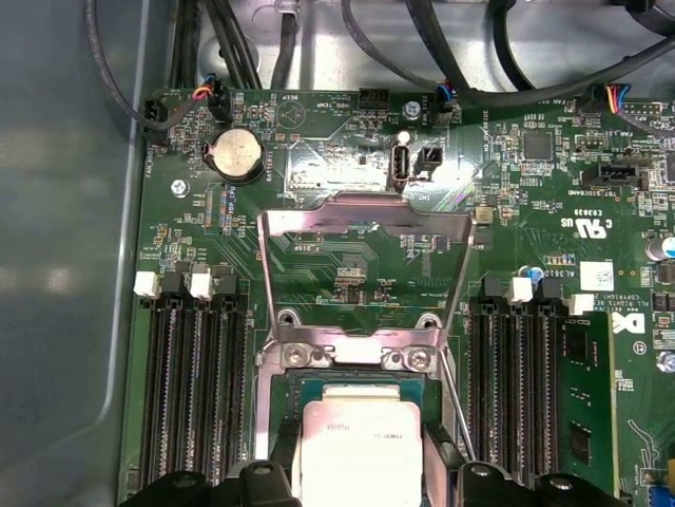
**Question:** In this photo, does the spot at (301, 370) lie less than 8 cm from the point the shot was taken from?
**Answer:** nope

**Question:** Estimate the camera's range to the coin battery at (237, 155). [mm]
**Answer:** about 167 mm

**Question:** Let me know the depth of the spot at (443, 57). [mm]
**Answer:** about 137 mm

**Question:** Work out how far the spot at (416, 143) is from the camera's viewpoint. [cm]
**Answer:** about 17.2 cm

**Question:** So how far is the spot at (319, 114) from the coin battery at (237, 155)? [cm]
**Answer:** about 3.8 cm

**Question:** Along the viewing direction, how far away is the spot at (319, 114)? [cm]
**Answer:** about 17.4 cm

